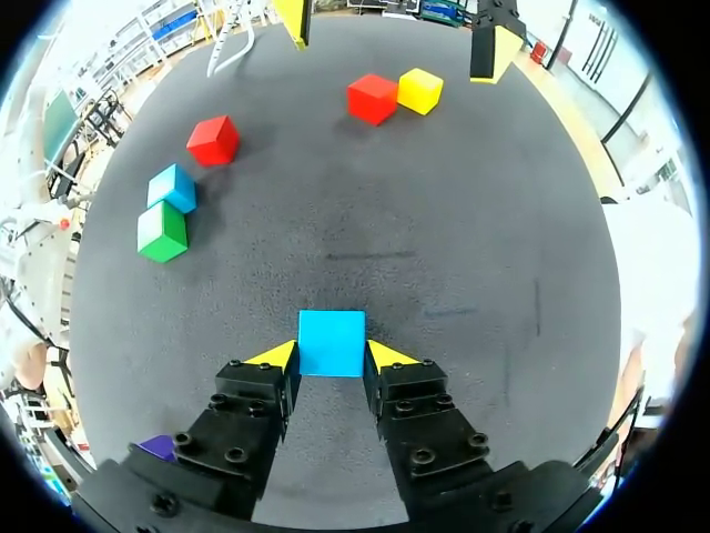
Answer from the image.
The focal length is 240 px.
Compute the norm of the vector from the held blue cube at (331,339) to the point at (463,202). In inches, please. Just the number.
5.0

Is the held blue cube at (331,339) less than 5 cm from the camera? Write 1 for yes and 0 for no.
0

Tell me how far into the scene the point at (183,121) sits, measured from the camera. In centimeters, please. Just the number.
19.5

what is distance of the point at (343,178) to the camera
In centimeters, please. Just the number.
15.5

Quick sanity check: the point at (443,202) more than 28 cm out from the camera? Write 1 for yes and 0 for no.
0

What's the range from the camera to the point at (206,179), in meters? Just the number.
0.164

